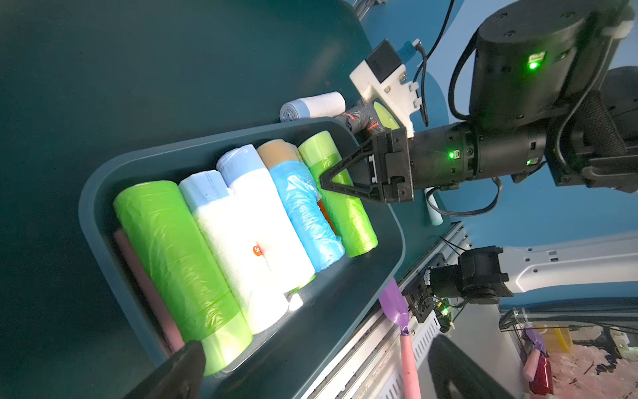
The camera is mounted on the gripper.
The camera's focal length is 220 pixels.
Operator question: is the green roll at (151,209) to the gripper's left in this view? yes
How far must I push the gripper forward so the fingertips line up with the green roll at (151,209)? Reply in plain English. Ignoring sideways offset, the green roll at (151,209) is ahead of the fingertips along the gripper's pointing direction by 8.8 cm.
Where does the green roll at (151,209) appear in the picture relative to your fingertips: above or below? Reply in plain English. The green roll at (151,209) appears above the fingertips in the picture.
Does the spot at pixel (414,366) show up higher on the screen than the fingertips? No.
